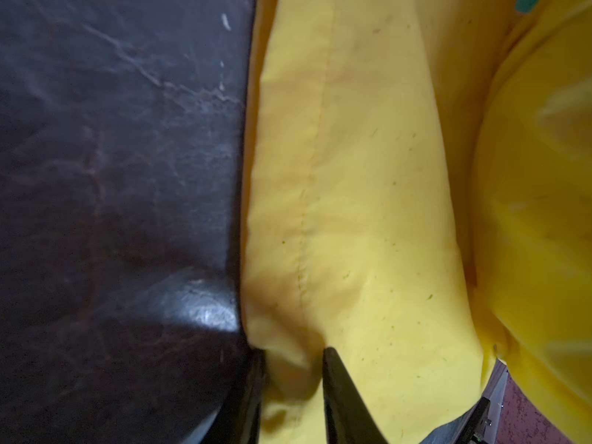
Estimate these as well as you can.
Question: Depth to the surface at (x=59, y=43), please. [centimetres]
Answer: About 5.1 centimetres

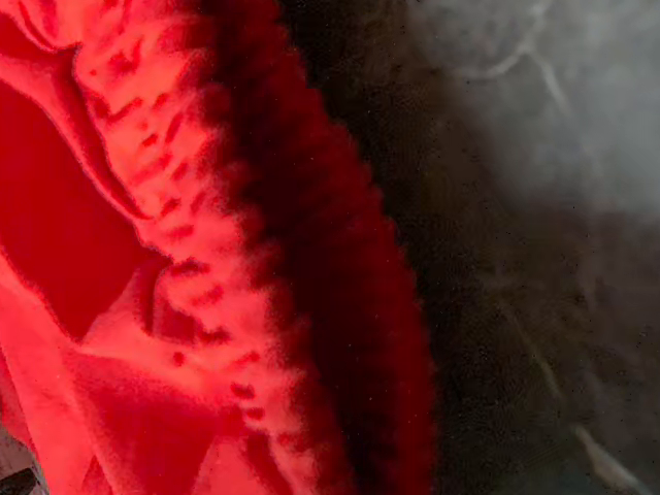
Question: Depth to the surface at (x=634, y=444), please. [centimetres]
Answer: About 7.4 centimetres

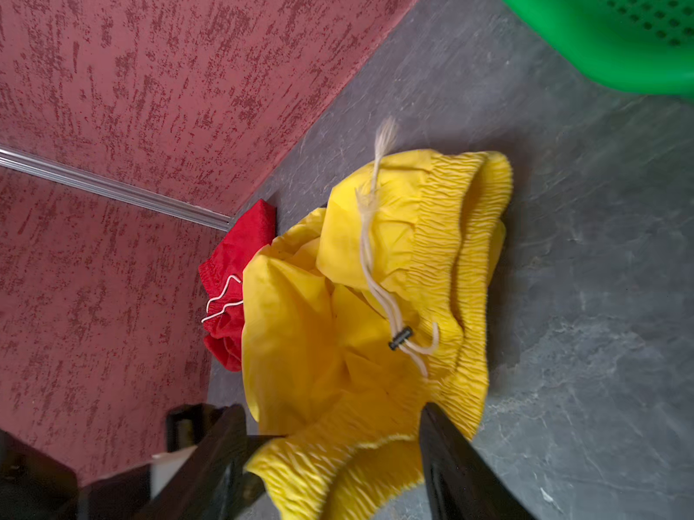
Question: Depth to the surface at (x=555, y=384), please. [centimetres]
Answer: About 20.7 centimetres

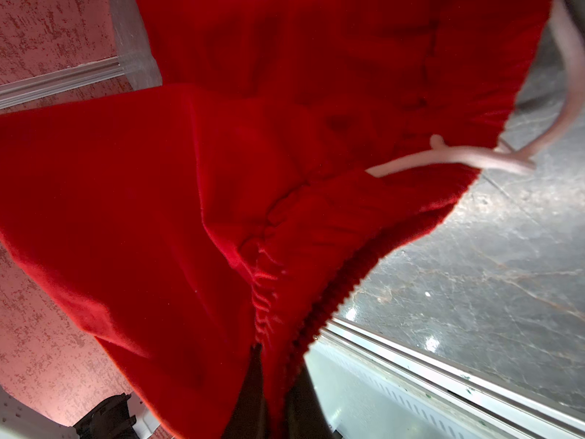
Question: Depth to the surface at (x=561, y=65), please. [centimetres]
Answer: About 11.6 centimetres

